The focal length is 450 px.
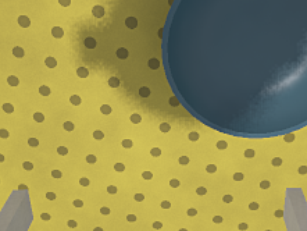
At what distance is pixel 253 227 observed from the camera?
0.986 feet

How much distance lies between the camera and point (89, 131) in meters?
0.276

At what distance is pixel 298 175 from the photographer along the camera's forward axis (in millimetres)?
280

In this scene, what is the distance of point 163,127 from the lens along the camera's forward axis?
0.271 meters
